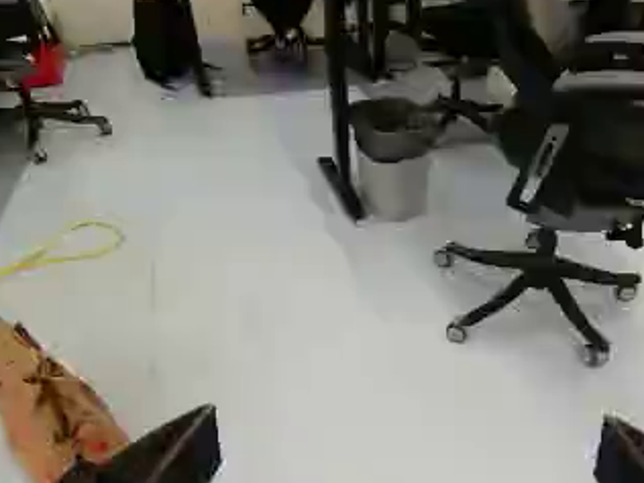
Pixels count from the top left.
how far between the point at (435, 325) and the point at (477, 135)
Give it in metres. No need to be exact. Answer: 1.57 m
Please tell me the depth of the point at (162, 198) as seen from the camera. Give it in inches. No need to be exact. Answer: 88 in
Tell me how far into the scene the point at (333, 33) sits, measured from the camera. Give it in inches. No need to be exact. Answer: 69 in
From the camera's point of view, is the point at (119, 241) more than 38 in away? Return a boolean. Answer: True
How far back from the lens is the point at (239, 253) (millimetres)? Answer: 1845 mm
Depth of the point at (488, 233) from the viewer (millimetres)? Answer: 1826 mm
